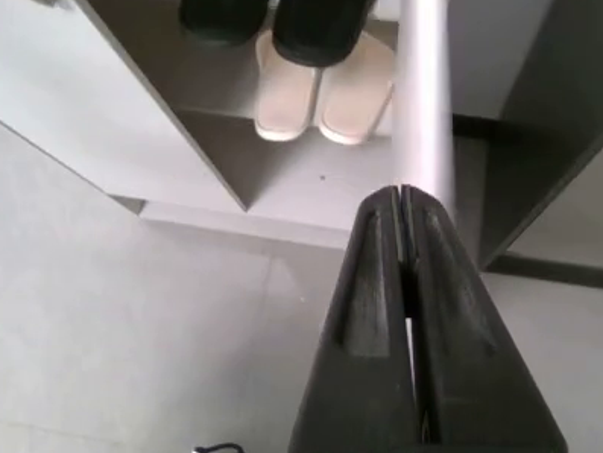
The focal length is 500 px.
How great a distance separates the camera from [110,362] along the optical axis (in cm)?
109.7

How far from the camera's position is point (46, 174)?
122.5cm

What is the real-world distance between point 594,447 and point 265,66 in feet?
3.015

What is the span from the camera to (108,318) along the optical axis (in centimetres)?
112.3

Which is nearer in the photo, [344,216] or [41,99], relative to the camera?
[41,99]

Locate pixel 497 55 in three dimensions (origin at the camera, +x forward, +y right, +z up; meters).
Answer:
(0.840, 0.344, 0.301)

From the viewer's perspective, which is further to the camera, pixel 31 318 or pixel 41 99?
pixel 31 318

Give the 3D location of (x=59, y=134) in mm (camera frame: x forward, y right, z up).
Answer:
(739, -331, 128)

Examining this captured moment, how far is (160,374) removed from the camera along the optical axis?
1074 millimetres

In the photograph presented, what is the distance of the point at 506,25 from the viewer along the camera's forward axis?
30.21 inches

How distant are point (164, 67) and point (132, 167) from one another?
165 mm

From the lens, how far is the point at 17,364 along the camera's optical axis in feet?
3.702

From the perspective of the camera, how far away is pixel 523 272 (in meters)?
0.976

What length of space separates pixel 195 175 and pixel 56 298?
22.20 inches

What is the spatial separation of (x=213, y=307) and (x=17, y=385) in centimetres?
43.3

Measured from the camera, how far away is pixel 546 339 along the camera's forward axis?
0.961 meters

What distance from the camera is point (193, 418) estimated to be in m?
1.038

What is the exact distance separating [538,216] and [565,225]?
52 mm

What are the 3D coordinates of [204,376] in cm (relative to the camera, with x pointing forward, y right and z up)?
(106.0, -19.7, -31.0)

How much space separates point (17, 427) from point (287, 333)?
580mm

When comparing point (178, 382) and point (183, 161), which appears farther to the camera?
point (178, 382)
